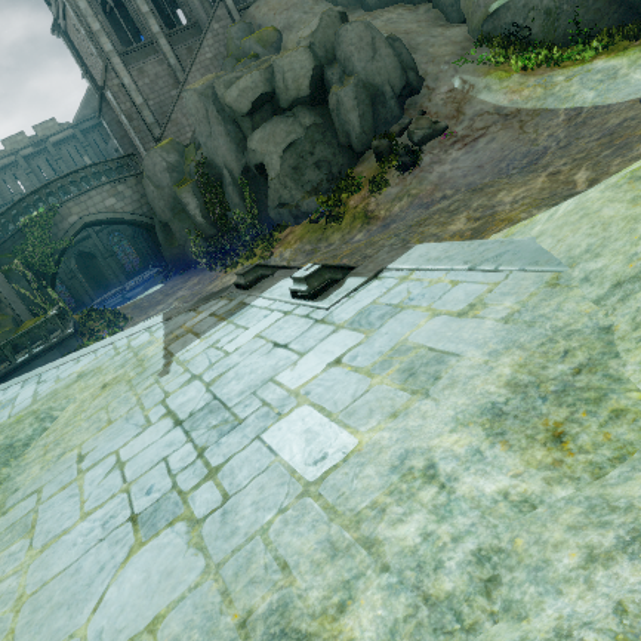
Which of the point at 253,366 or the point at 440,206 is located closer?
the point at 253,366

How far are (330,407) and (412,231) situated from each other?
25.2 ft

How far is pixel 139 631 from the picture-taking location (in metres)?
3.16

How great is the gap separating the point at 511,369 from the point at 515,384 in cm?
19

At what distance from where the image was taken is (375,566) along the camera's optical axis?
2776mm

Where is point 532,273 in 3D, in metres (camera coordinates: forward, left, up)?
(4.82, -2.08, 0.49)

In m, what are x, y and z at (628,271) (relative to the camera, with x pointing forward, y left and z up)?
(3.87, -2.40, 0.40)

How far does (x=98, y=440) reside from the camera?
6.47m

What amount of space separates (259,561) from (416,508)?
1.08 metres

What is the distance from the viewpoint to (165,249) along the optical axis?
27.1m

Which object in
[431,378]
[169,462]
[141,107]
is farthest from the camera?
[141,107]

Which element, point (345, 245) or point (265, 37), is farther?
point (265, 37)

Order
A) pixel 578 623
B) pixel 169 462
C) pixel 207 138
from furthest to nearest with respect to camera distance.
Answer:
pixel 207 138
pixel 169 462
pixel 578 623

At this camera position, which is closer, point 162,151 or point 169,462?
point 169,462

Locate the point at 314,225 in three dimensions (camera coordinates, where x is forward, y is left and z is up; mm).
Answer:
(18455, 276, 3786)

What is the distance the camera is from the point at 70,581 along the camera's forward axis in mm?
3961

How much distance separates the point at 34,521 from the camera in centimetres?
522

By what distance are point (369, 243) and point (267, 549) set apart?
9.75m

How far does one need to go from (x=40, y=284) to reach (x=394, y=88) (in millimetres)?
19437

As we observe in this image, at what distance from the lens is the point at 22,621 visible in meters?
3.81

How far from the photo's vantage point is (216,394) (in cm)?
591

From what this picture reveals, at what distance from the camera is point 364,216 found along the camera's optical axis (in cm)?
1675

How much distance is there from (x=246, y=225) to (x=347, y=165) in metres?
6.57
